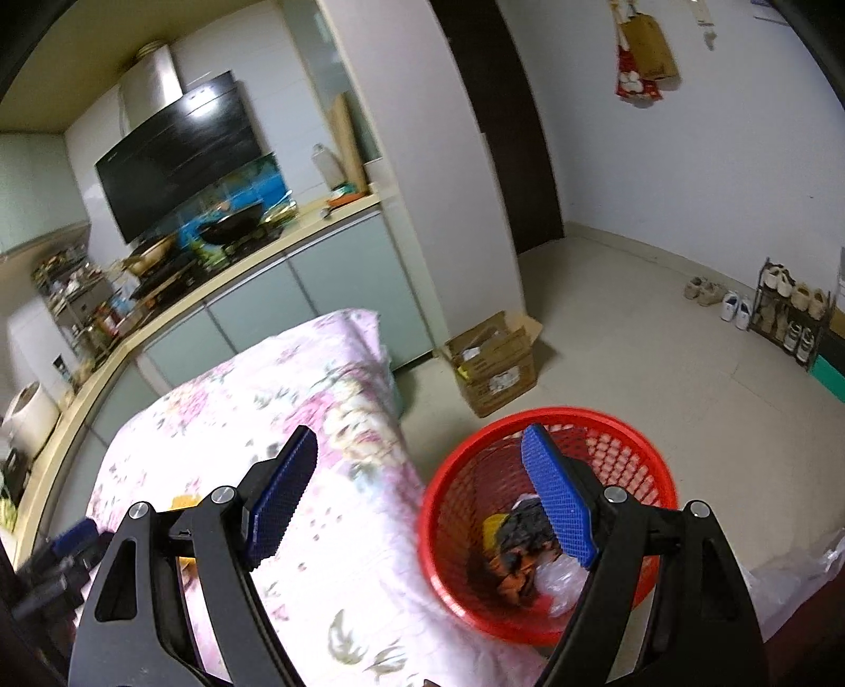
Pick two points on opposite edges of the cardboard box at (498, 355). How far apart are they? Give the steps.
True size ≈ 29.3 cm
Opposite edges: (480, 323), (521, 393)
Apparent size = sqrt((521 - 480)^2 + (393 - 323)^2) = 81 px
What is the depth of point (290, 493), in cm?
8.7
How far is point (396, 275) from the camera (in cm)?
123.1
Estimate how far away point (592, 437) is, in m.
0.262
